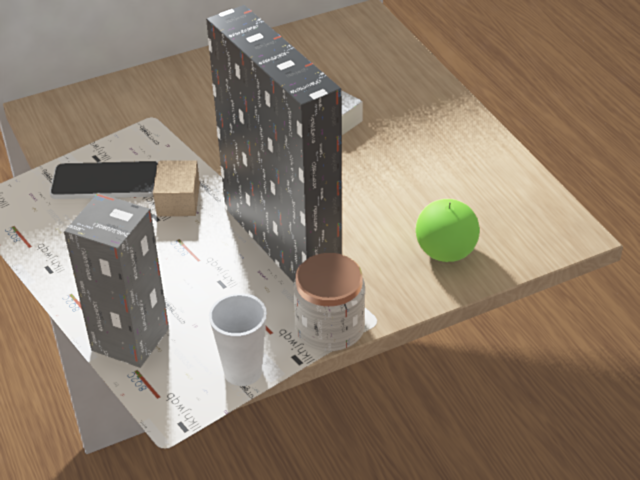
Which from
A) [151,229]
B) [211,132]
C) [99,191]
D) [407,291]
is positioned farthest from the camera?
[211,132]

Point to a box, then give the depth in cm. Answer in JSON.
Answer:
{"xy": [176, 188], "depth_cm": 159.8}

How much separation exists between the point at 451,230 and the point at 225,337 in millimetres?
344

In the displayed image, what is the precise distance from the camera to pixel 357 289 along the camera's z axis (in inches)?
54.53

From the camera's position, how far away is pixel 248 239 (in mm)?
1584

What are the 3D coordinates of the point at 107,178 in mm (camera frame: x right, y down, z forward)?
(-304, -88, 1670)

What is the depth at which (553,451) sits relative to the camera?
2423 mm

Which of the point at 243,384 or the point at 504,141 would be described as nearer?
the point at 243,384

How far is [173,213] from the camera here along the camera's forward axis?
1.616 m

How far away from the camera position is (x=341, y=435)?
2.462 metres

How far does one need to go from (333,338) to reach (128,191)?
0.416 m

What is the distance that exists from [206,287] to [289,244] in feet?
0.422

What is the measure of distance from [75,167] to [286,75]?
486 millimetres

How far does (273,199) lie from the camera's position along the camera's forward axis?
4.810ft

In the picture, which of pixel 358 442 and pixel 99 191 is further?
pixel 358 442

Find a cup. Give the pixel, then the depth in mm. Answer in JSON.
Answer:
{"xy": [239, 347], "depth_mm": 1339}

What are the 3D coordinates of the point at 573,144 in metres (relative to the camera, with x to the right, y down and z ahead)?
(0.685, -0.258, 3.155)

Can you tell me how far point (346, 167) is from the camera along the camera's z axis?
1692 millimetres

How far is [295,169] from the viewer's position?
1371 millimetres
